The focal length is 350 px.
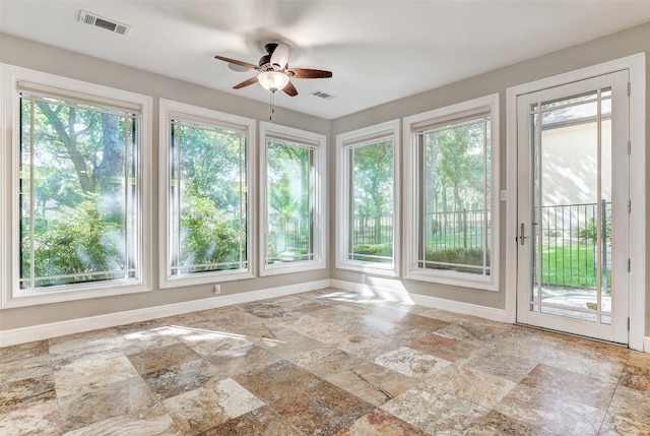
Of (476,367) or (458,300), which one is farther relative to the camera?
(458,300)

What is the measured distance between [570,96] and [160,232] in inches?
184

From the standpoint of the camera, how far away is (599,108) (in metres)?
3.31

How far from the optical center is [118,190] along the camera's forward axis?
12.9ft

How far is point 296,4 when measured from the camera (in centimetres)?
276

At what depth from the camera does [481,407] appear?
85.0 inches

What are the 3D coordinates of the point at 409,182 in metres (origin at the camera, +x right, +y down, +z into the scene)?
(1.20, -0.50, 4.89)

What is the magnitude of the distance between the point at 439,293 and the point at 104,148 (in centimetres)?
439

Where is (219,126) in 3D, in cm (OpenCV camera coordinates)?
(-142, -123, 466)

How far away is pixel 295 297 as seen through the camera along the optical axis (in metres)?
5.22

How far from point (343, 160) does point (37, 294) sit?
14.4 feet

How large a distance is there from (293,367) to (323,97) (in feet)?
11.8

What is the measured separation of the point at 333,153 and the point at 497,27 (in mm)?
3276

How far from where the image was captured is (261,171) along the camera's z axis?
5.03 meters

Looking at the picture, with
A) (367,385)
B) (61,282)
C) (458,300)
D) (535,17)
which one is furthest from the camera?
(458,300)

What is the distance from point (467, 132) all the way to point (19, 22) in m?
4.72

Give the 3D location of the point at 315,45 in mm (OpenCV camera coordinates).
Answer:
(-95, -1703, 3404)

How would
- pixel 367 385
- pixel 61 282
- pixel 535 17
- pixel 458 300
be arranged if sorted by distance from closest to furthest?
1. pixel 367 385
2. pixel 535 17
3. pixel 61 282
4. pixel 458 300

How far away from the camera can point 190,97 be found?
14.3ft

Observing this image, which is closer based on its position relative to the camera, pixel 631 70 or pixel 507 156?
pixel 631 70

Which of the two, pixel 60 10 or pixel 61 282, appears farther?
pixel 61 282

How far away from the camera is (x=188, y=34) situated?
3205mm

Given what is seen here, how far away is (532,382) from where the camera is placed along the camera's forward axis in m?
2.49
